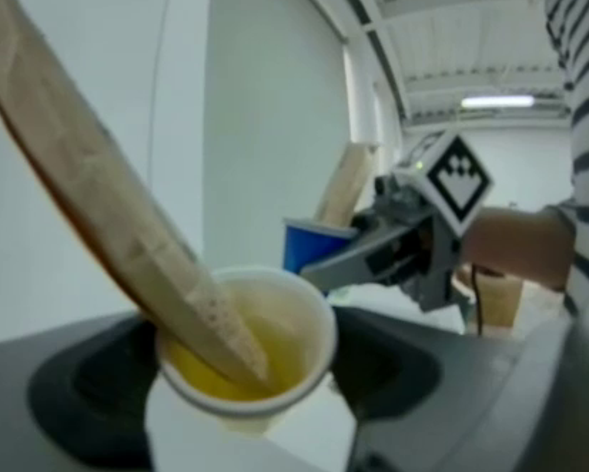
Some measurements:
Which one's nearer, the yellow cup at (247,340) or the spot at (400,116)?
the yellow cup at (247,340)

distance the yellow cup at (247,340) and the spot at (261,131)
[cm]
approx. 72.2 cm

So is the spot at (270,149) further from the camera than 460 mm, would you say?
yes

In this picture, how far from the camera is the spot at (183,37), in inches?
approx. 9.6 in

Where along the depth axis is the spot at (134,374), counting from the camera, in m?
approx. 0.067 m

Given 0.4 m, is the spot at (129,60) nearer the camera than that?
yes

